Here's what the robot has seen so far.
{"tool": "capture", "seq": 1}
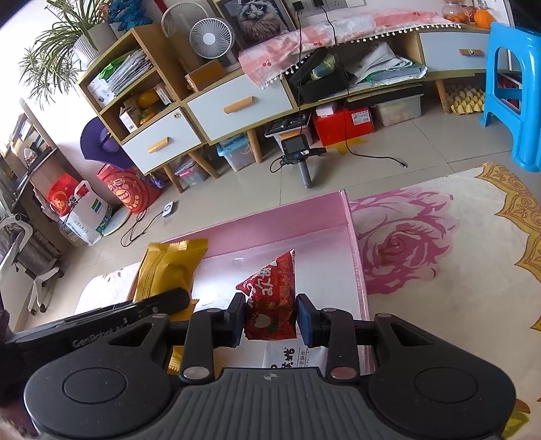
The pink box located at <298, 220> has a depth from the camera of 9.8 inches.
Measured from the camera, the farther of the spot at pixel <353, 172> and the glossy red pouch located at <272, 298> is the spot at pixel <353, 172>.
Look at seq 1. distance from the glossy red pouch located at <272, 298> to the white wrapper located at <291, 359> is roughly 2.8 inches
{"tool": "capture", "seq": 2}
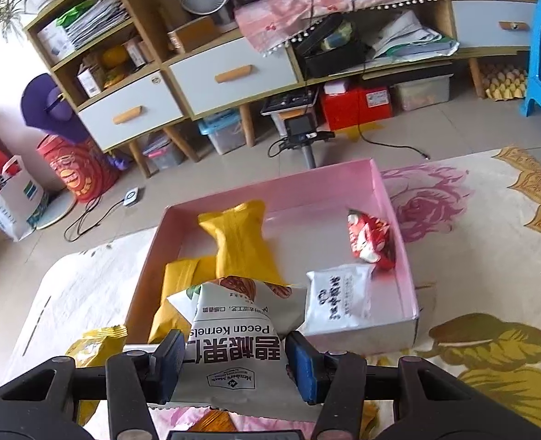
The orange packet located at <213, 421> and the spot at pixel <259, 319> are 5.4 inches apart.
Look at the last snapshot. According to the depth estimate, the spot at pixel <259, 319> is 5.0 inches from the camera.
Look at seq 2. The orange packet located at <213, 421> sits 8.2 inches from the camera.
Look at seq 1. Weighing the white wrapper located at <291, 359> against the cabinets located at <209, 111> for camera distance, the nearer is the white wrapper.
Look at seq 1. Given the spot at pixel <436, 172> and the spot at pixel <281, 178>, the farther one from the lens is the spot at pixel <281, 178>.
